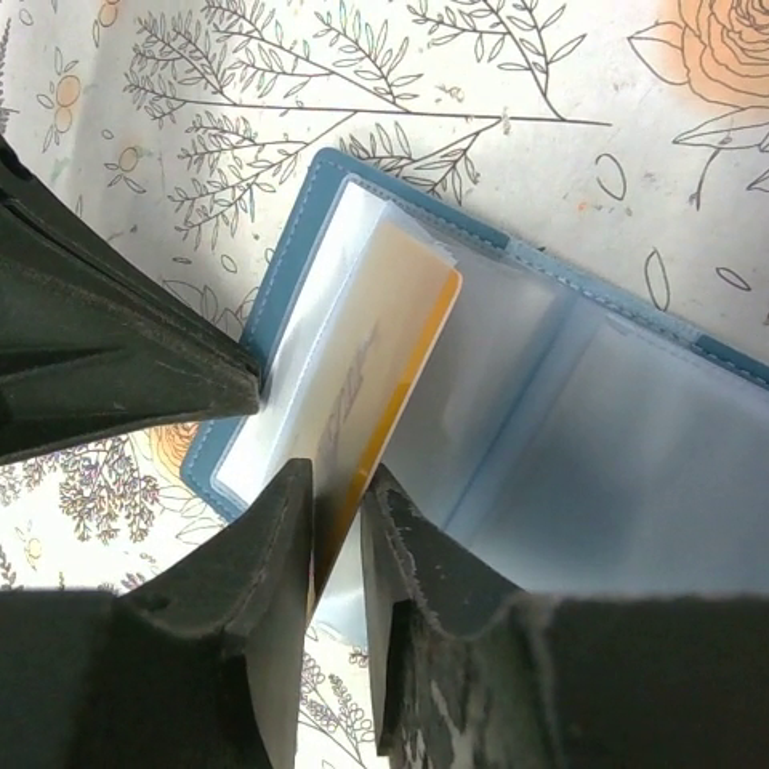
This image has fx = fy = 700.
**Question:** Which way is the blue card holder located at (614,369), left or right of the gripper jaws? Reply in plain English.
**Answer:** I'm going with right.

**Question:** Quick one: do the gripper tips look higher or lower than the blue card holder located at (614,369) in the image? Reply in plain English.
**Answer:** In the image, the gripper tips appear lower than the blue card holder located at (614,369).

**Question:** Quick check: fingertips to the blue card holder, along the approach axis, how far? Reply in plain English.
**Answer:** The blue card holder: 1.6 centimeters.

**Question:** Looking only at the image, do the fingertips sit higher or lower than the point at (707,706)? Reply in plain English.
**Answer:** In the image, the fingertips appear higher than the point at (707,706).

